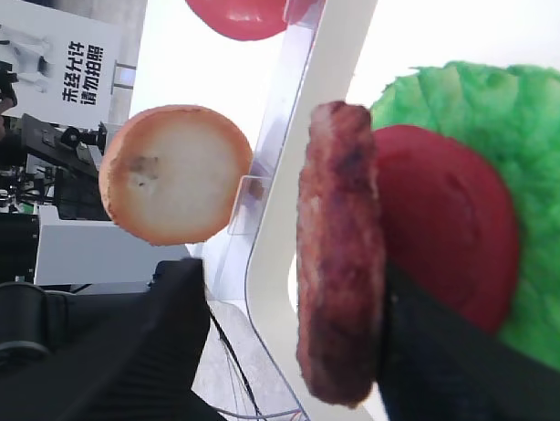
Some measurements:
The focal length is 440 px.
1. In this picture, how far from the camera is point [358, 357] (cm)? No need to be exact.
10 centimetres.
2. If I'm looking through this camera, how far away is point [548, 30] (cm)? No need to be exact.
14 centimetres.
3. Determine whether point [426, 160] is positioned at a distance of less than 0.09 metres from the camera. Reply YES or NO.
NO.
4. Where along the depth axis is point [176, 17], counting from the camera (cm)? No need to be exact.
49 centimetres.
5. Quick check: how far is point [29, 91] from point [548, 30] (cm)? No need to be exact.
308 centimetres.
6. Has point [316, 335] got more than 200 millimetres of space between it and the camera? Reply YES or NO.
NO.
